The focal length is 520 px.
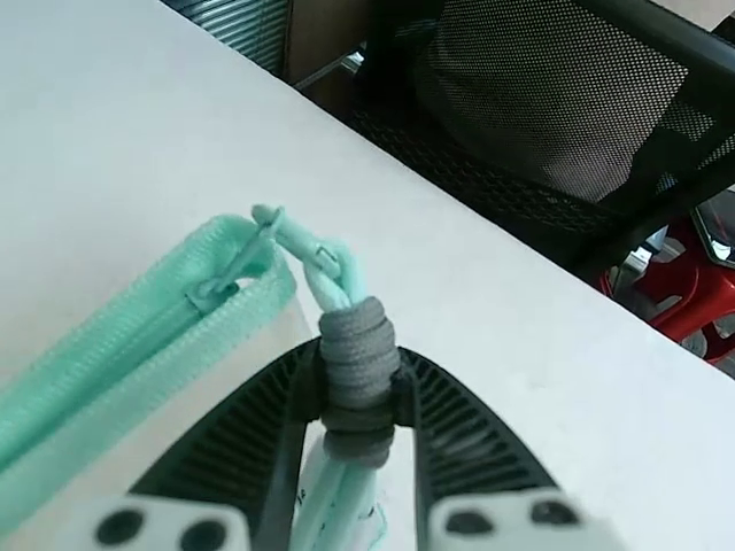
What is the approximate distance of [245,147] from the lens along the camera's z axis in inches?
17.32

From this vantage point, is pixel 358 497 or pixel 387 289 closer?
pixel 358 497

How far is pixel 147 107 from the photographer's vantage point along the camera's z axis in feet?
1.398

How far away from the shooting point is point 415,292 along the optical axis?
41.8 centimetres

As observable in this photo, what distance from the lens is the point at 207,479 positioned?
0.089 metres

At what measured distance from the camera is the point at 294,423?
0.107 m

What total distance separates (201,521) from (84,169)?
1.207ft

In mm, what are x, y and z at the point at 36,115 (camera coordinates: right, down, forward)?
(-251, -118, 379)

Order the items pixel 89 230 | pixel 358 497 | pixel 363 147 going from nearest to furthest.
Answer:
pixel 358 497, pixel 89 230, pixel 363 147

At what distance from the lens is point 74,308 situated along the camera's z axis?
1.035ft

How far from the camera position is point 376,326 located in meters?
0.123

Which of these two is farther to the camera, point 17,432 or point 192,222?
point 192,222

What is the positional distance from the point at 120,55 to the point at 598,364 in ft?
1.597

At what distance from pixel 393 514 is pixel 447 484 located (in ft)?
0.899

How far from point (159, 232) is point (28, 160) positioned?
10.0cm

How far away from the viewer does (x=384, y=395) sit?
0.406ft

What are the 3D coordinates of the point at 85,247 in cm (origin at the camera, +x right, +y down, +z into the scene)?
(-19.2, -1.9, 34.1)

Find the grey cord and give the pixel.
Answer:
(355, 343)
